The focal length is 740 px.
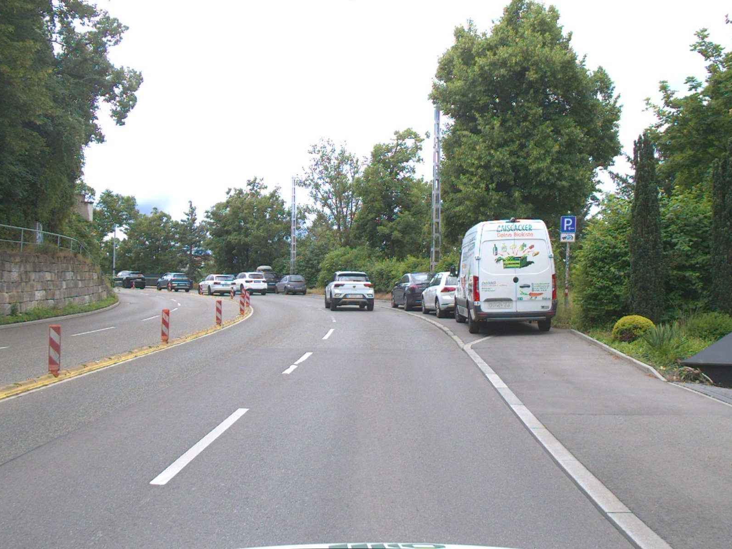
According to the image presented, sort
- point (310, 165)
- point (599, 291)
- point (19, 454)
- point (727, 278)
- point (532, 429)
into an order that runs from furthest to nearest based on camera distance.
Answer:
point (310, 165) > point (599, 291) > point (727, 278) > point (532, 429) > point (19, 454)

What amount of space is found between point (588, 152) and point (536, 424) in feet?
99.7

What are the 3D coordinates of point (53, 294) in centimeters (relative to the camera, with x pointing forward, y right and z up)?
(2583, -1102, -69)

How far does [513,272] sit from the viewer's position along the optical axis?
1723cm

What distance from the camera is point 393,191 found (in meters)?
50.4

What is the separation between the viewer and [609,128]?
35496 mm

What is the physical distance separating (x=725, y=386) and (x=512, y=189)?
79.2 ft

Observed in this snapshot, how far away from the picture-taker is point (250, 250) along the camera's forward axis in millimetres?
71848

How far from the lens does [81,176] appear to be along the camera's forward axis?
1265 inches

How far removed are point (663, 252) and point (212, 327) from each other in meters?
11.9

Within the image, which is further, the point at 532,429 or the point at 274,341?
the point at 274,341

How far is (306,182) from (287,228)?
16.2 ft

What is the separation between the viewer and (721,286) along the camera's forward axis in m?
14.9

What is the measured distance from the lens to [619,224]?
1658 centimetres

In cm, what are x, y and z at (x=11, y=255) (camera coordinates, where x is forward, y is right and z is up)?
(2243, -1089, 56)

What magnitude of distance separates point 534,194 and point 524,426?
26919 millimetres

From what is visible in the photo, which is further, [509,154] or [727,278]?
[509,154]

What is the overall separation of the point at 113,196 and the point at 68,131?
25.5 metres

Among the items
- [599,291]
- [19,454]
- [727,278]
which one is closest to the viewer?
[19,454]

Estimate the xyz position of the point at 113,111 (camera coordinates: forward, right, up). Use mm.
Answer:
(30817, -10622, 6543)

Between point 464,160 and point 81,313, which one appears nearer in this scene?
point 81,313

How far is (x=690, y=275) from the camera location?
1530 centimetres

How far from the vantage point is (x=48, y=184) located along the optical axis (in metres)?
27.8
